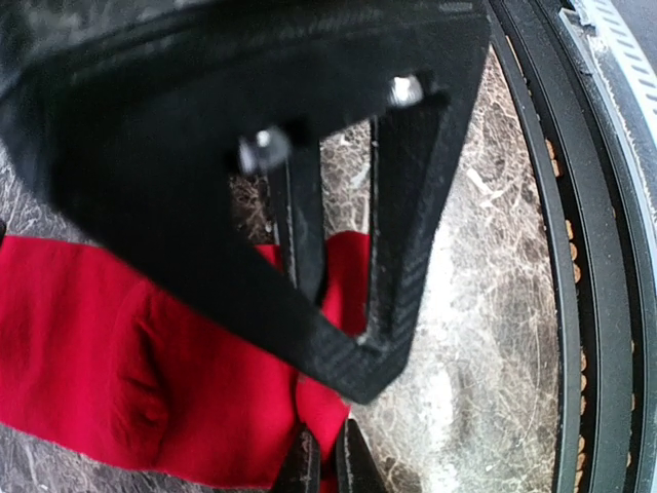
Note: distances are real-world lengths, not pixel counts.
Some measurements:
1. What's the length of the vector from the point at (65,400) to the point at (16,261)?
2.2 inches
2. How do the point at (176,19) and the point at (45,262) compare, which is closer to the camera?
the point at (176,19)
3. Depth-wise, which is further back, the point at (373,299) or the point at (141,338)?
the point at (141,338)
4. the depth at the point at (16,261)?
4.0 inches
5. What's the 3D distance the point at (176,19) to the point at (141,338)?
3.8 inches
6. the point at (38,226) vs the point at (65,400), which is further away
the point at (38,226)
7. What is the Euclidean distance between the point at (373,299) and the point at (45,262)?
4.5 inches
